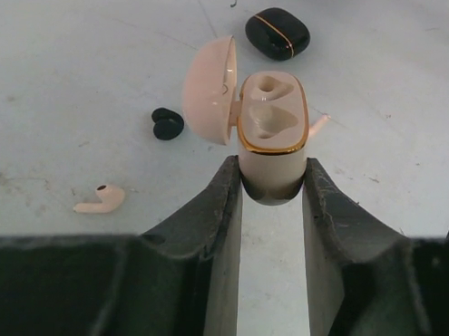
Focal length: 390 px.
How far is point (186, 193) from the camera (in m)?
0.259
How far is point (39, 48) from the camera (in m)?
0.330
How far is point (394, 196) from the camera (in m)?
0.266
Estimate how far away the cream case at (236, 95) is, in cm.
12.4
